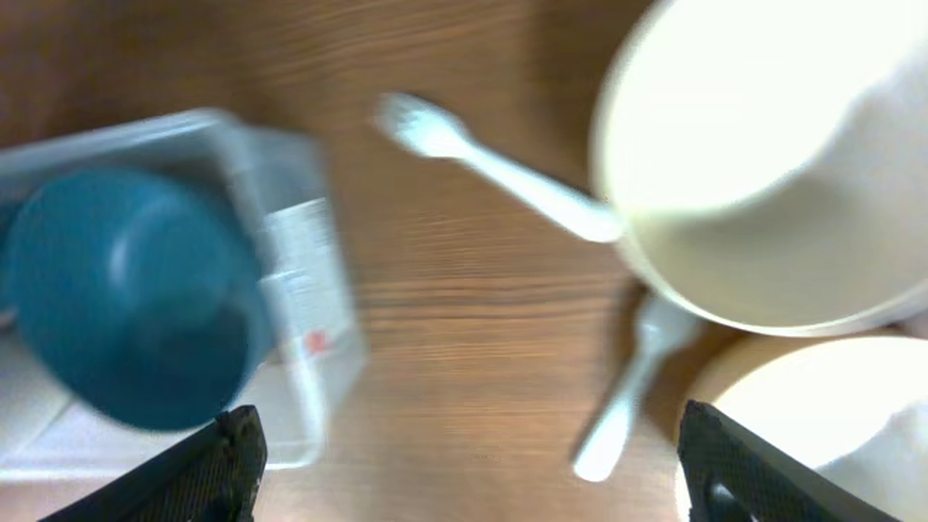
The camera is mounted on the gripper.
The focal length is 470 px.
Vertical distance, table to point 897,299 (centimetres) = 6
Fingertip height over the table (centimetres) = 21
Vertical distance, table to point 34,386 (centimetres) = 8
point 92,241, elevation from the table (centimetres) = 4
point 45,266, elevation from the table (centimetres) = 6
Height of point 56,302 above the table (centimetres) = 6
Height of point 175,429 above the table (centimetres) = 8
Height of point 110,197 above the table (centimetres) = 4
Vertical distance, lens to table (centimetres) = 29
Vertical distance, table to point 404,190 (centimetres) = 0
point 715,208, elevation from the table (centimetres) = 0
